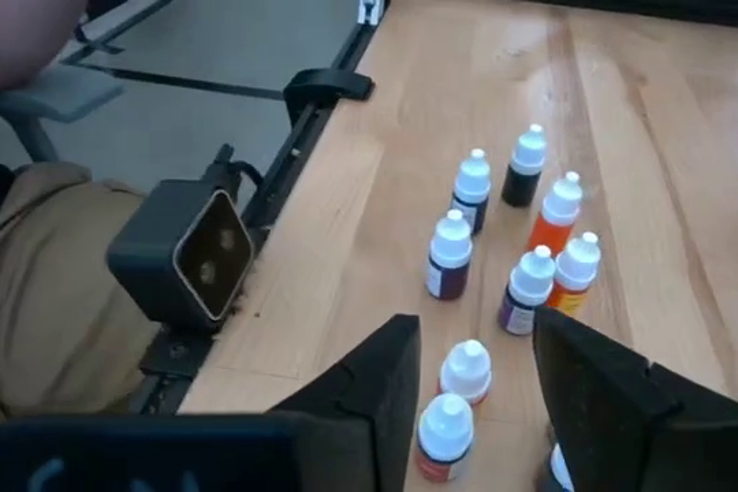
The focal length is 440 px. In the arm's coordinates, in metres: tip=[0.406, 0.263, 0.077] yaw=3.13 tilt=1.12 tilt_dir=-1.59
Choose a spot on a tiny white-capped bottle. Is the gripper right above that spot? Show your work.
Tiny white-capped bottle: pixel (447, 416)
Spot straight below the gripper: (467, 394)
Error right in the image ≈ -0.006 m
Error up in the image ≈ -0.007 m
Image right, in the arm's axes = (cos(yaw), sin(yaw)) = (cos(3.13), sin(3.13)) = (-1.000, 0.012)
Image up, in the arm's axes = (-sin(yaw), cos(yaw)) = (-0.012, -1.000)
Move = error right · image right + error up · image up = -0.006 · (-1.000, 0.012) + (-0.007) · (-0.012, -1.000) = (0.006, 0.007) m
New position = tip + move = (0.406, 0.263) + (0.006, 0.007) = (0.412, 0.270) m
Distance to move = √(0.006² + 0.007²) = 0.009 m
Lined up (within 0.02 m)? 0.009 < 0.02, so yes
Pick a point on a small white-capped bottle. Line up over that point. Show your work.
Small white-capped bottle: pixel (465, 371)
Spot straight below the gripper: (467, 394)
Error right in the image ≈ 0.000 m
Error up in the image ≈ 0.009 m
Image right, in the arm's axes = (cos(yaw), sin(yaw)) = (cos(3.13), sin(3.13)) = (-1.000, 0.012)
Image up, in the arm's axes = (-sin(yaw), cos(yaw)) = (-0.012, -1.000)
Move = error right · image right + error up · image up = 0.000 · (-1.000, 0.012) + 0.009 · (-0.012, -1.000) = (0.000, -0.009) m
New position = tip + move = (0.406, 0.263) + (0.000, -0.009) = (0.406, 0.254) m
Distance to move = √(0.000² + (-0.009)²) = 0.009 m
Lined up before moving (within 0.02 m)? 0.009 < 0.02, so yes
